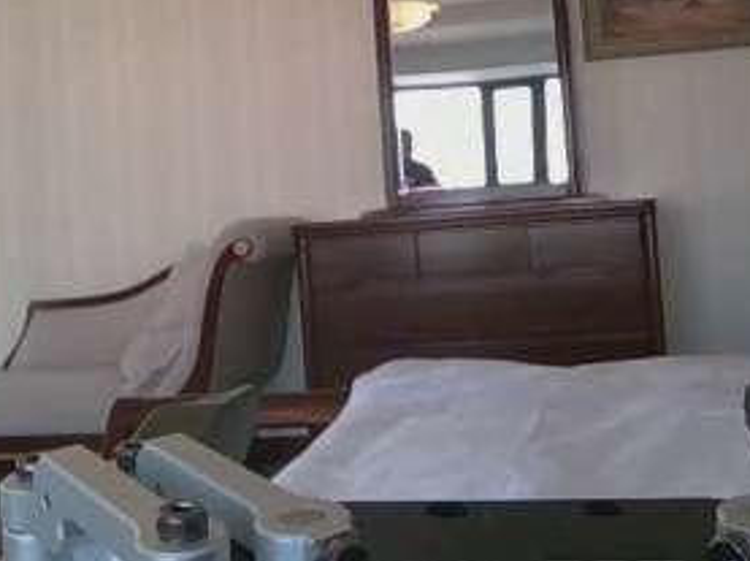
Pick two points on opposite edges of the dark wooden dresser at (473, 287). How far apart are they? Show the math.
Real size: about 112.2 cm
Edges: (302, 305), (655, 270)
Apparent size = sqrt((655 - 302)^2 + (305 - 270)^2) = 355 px
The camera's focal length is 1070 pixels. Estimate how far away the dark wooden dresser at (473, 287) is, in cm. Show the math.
Distance from the camera = focal length * real size / apparent size = 1070 * 112.2 / 355 = 338.2 cm
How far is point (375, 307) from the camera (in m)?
3.40
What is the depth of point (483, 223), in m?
3.36
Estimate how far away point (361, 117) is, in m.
3.90
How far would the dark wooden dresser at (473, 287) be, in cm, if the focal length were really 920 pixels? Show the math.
Distance from the camera = focal length * real size / apparent size = 920 * 112.2 / 355 = 290.8 cm
